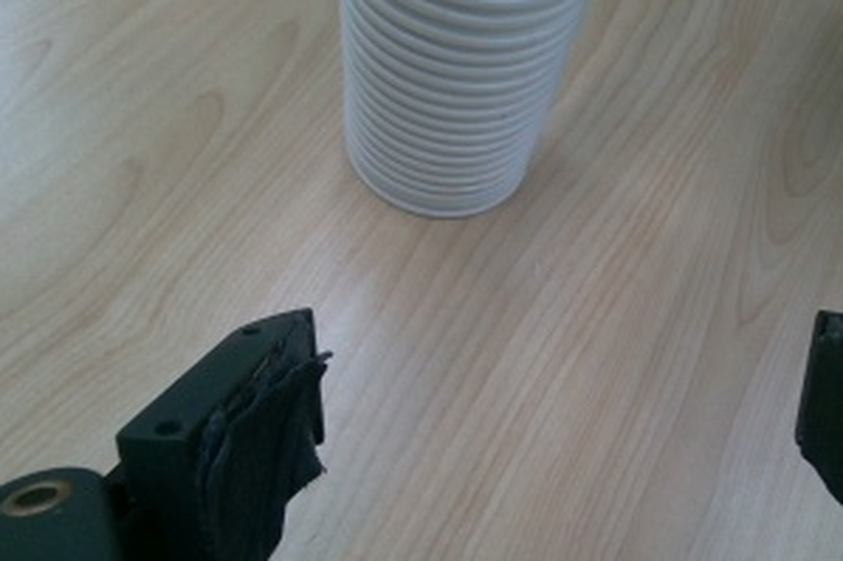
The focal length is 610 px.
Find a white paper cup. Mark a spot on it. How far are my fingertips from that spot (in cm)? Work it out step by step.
Where the fingertips would meet: pixel (551, 376), depth ≈ 11.4 cm
White paper cup: pixel (452, 60), depth ≈ 16.5 cm
Forward = object depth - fingertip depth = 16.5 - 11.4 = 5.1 cm
Right of the fingertips ≈ -2.2 cm
Down from the fingertips ≈ -8.2 cm
Straight-line distance = √(forward² + right² + down²) = √(5.1² + (-2.2)² + (-8.2)²) = 9.9 cm
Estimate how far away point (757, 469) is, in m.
0.215
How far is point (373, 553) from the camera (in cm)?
18.1
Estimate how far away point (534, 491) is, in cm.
19.7
